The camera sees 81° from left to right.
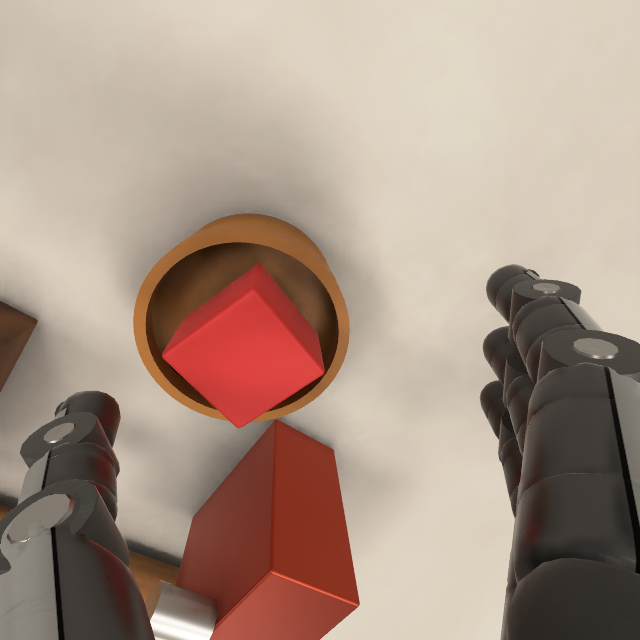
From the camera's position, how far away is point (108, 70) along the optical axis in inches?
7.72

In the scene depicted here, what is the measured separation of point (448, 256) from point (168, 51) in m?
0.203

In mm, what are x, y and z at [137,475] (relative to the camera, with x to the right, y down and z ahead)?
(-151, 129, 307)

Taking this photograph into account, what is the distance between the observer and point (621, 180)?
244mm

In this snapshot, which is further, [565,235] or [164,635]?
[565,235]

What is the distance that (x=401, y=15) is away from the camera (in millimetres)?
198

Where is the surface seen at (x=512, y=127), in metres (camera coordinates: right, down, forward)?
(0.117, -0.117, 0.225)

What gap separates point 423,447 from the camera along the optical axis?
32.2 centimetres

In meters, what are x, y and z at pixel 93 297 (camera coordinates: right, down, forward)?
(-0.149, -0.015, 0.244)

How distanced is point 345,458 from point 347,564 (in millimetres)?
103

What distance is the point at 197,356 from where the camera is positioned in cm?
15.4

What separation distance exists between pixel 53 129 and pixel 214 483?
0.906ft

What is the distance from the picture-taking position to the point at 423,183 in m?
0.233

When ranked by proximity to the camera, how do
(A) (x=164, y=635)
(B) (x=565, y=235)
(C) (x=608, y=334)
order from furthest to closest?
1. (B) (x=565, y=235)
2. (A) (x=164, y=635)
3. (C) (x=608, y=334)

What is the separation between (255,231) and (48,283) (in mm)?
158

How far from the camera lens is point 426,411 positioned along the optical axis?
0.307 m

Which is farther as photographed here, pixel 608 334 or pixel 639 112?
pixel 639 112

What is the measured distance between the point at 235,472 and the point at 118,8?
305 mm

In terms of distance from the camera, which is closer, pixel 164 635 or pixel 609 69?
pixel 164 635

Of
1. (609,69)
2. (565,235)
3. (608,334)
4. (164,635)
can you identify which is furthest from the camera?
(565,235)

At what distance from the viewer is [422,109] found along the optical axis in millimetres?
217

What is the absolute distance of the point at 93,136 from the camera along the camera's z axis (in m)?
0.208

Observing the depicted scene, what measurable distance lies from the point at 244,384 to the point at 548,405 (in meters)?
0.123
